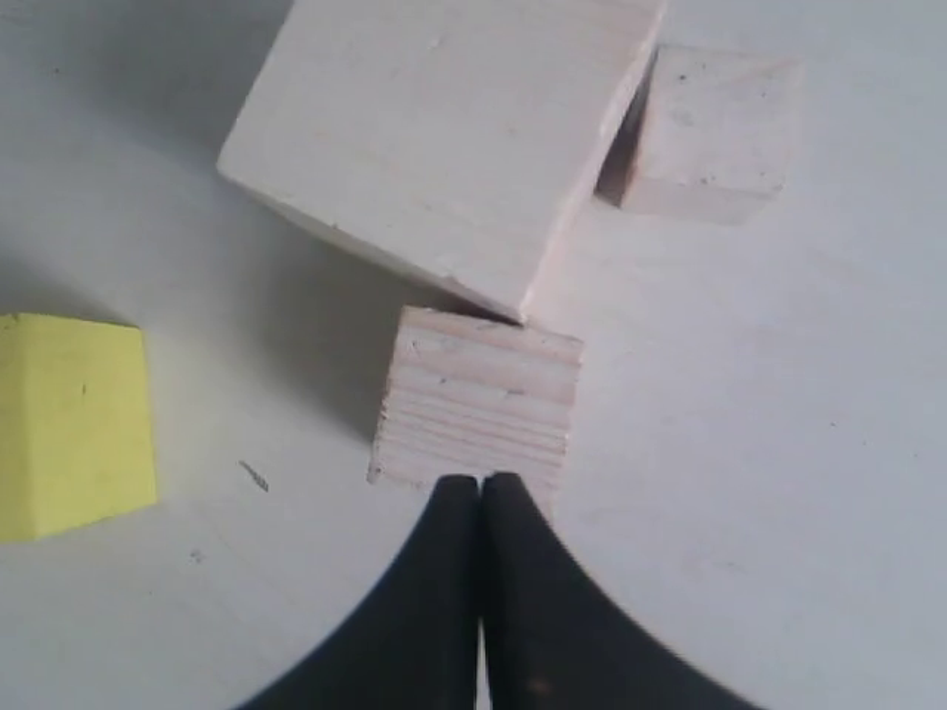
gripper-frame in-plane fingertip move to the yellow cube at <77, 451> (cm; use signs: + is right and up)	-11.4, -3.4
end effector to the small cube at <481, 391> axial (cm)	7.4
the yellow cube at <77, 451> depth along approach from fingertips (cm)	8.6
